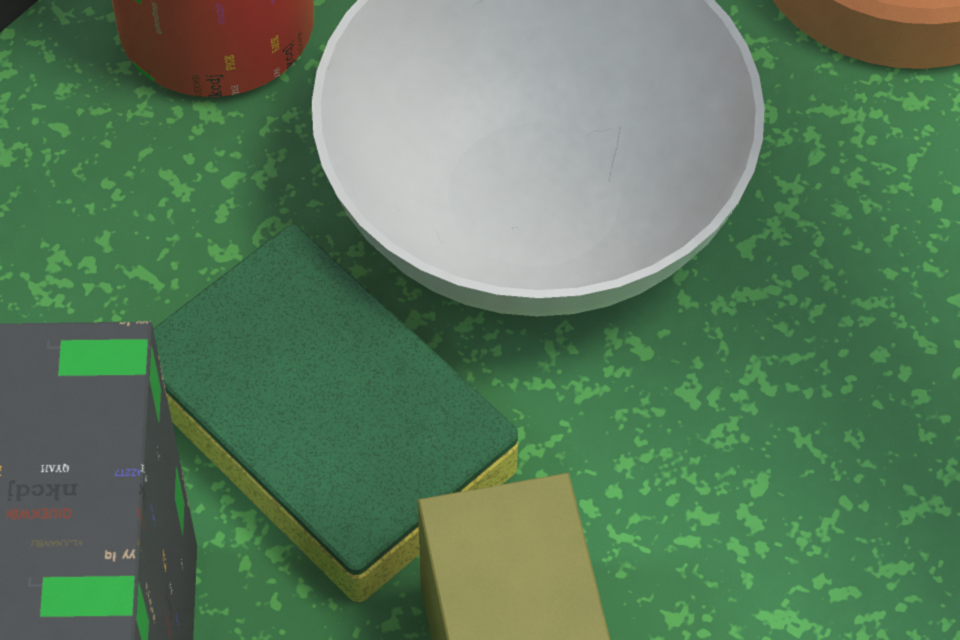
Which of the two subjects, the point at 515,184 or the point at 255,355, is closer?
the point at 255,355

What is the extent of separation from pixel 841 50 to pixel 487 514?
10.44 inches

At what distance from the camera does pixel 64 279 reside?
2.982 ft

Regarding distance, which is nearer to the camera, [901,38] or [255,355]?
[255,355]

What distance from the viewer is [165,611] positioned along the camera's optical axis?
0.756 meters

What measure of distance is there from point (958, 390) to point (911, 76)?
134 millimetres

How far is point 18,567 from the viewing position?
0.689 meters

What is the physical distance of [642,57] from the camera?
930 millimetres

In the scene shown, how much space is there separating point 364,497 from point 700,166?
17.7 centimetres

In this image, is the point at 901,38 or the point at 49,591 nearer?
the point at 49,591

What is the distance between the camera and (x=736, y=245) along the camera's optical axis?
918 mm

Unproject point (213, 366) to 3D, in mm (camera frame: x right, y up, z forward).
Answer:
(-89, -16, 859)

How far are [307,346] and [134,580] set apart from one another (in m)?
0.189

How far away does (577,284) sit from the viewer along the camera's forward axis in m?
0.901

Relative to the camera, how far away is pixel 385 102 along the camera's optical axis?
92.0 cm

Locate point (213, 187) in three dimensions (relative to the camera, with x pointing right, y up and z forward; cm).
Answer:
(-9.6, 4.8, 92.9)

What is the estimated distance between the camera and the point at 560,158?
0.932 metres
